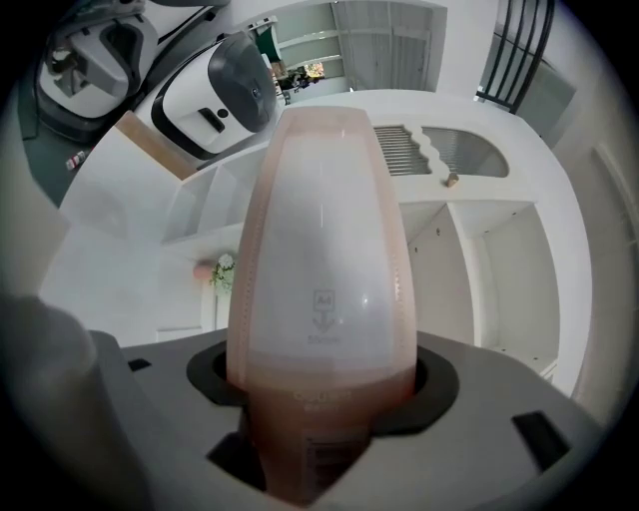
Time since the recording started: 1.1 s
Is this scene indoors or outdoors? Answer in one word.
Indoors
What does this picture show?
A fisheye view from a gripper holding a pale pink and white container, with white shelving and white-and-black machines behind it.
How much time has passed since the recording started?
1.1 seconds
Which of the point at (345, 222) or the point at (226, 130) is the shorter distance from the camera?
That's the point at (345, 222).
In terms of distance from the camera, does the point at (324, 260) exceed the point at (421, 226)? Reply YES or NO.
NO
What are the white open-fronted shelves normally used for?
Storing or displaying things
